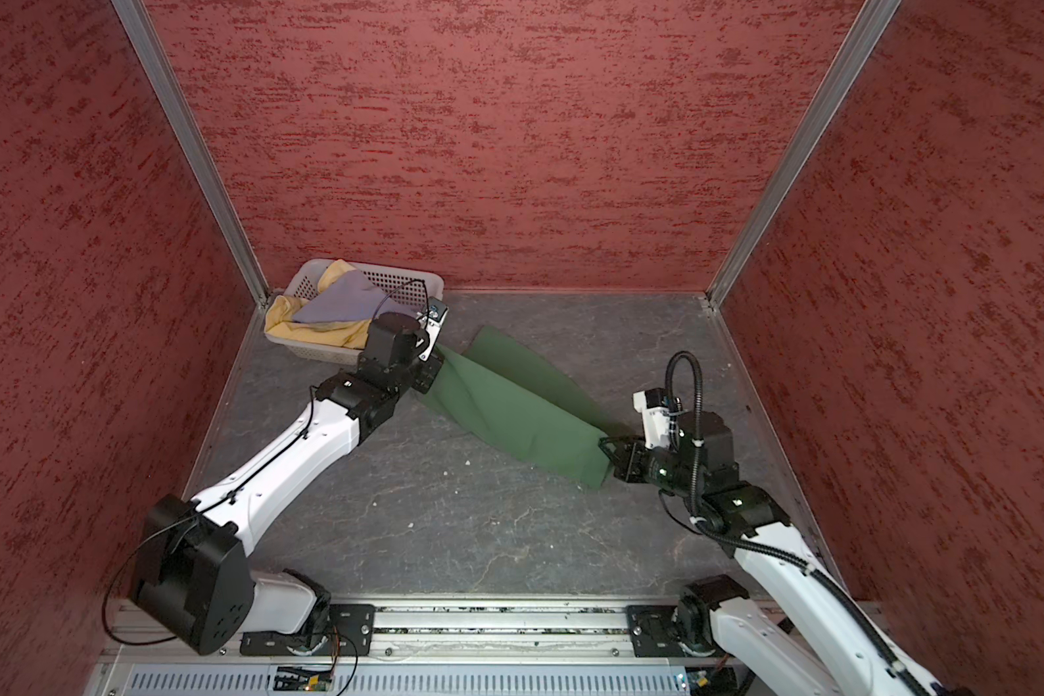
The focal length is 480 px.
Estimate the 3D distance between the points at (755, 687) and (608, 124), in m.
0.971
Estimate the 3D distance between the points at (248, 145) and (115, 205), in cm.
30.3
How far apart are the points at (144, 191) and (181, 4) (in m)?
0.312
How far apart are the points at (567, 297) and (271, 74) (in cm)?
81.3
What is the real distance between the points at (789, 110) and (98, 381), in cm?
131.1
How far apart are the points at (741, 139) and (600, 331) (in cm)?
49.5
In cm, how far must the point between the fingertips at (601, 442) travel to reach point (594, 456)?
2.7
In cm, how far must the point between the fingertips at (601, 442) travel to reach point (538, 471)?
16.9
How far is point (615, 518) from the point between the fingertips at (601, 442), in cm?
17.2
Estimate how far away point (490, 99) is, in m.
0.891
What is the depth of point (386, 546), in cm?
83.7
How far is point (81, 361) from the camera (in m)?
0.692
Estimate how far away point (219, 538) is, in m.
0.411
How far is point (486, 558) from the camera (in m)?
0.828
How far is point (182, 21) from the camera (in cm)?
80.3
